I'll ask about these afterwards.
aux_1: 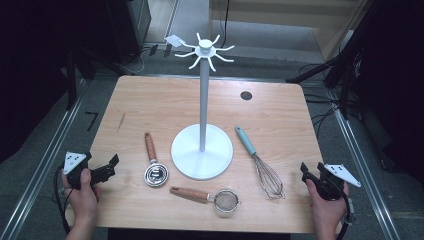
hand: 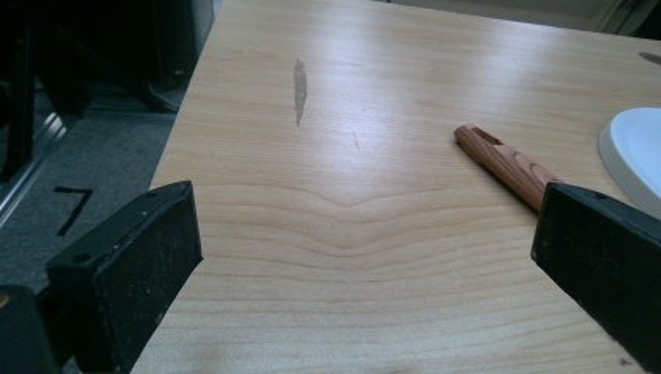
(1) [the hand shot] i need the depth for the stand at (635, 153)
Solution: 227 mm
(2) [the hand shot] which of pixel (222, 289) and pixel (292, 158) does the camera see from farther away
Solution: pixel (292, 158)
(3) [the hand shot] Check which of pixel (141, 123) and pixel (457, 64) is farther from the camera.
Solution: pixel (141, 123)
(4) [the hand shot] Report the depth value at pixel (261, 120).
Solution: 207 mm
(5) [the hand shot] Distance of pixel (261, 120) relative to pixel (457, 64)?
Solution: 208 mm
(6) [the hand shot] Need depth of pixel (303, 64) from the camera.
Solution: 268 mm
